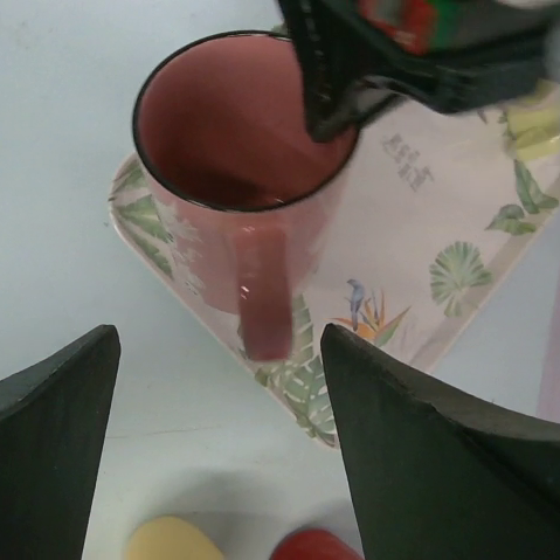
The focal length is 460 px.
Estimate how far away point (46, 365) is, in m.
0.106
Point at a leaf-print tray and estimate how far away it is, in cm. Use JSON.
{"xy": [442, 211], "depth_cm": 41.9}
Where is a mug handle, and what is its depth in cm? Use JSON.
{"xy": [260, 246], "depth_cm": 15.2}
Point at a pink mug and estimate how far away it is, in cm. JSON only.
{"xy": [247, 192], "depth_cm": 25.2}
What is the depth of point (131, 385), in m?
0.340
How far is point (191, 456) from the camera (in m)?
0.355
